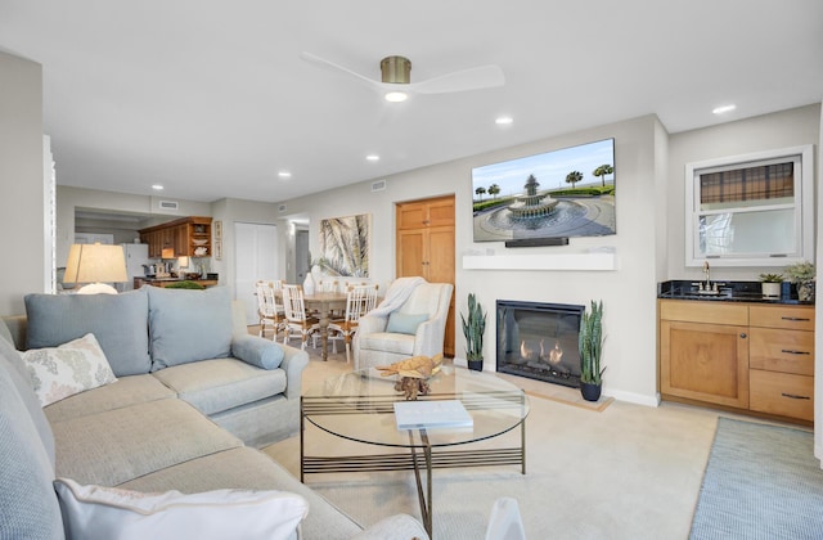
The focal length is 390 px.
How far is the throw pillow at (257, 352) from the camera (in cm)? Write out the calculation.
Endpoints: (231, 343), (283, 360)
True span ~ 35.6 cm
Span in the image = sqrt((283 - 231)**2 + (360 - 343)**2) = 55 px
Distance = focal length * true span / span in the image = 390 * 35.6 / 55 = 252.4 cm
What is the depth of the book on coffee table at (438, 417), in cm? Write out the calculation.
Endpoints: (394, 416), (469, 413)
True span ~ 35.3 cm
Span in the image = sqrt((469 - 394)**2 + (416 - 413)**2) = 75 px
Distance = focal length * true span / span in the image = 390 * 35.3 / 75 = 183.6 cm
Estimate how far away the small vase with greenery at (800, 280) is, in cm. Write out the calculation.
Endpoints: (804, 260), (804, 302)
True span ~ 29.4 cm
Span in the image = 302 - 260 = 42 px
Distance = focal length * true span / span in the image = 390 * 29.4 / 42 = 273.0 cm
